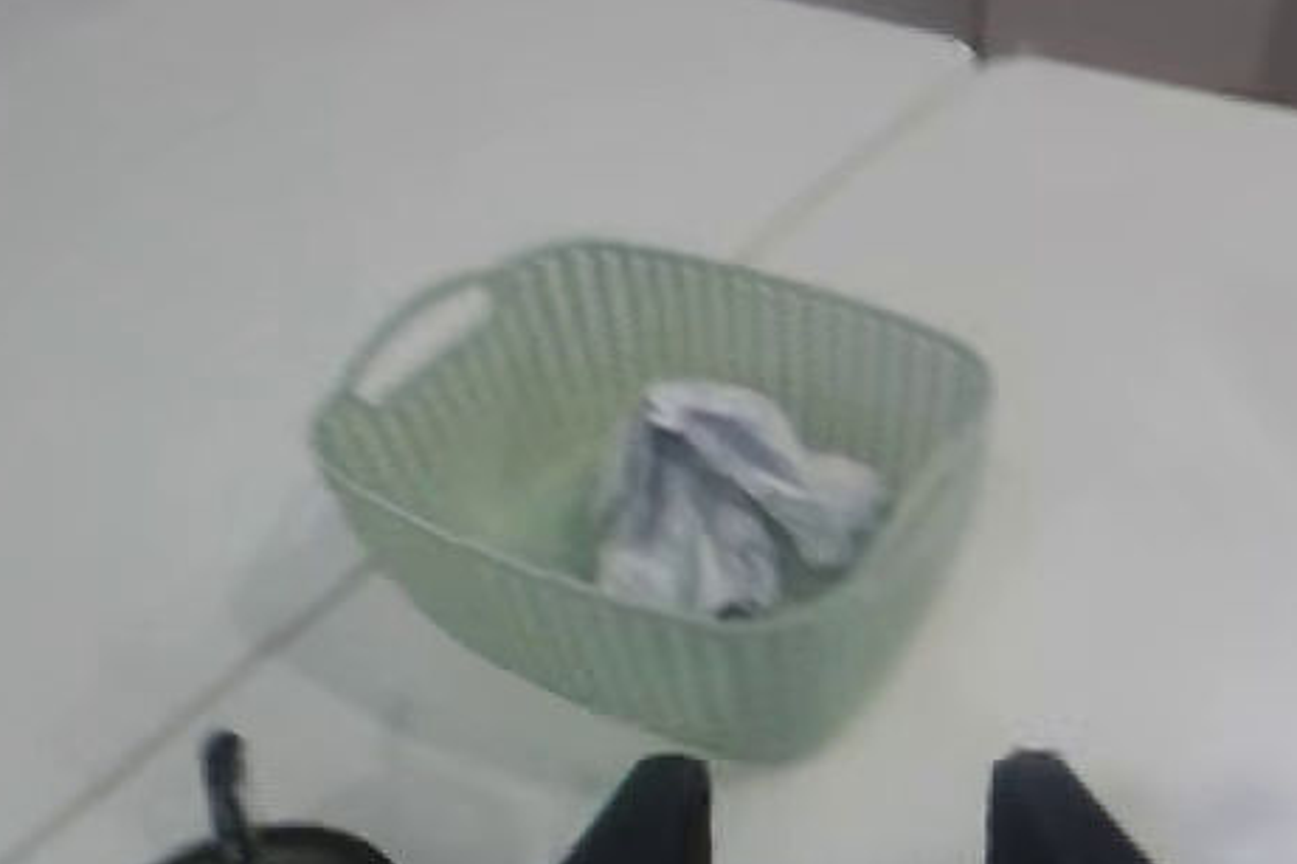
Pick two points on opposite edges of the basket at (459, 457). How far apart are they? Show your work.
Real size ≈ 16.8 cm
Opposite edges: (558, 693), (719, 264)
Apparent size = √((719 - 558)² + (693 - 264)²) = 458 px
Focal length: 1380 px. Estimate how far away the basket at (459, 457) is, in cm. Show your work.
Depth = focal length × real size / apparent size = 1380 × 16.8 / 458 = 50.6 cm
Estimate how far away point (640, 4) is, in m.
0.899
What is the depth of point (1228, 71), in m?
2.005
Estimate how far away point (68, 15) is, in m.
0.953
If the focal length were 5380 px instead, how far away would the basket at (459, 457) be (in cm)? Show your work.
Depth = focal length × real size / apparent size = 5380 × 16.8 / 458 = 197.3 cm
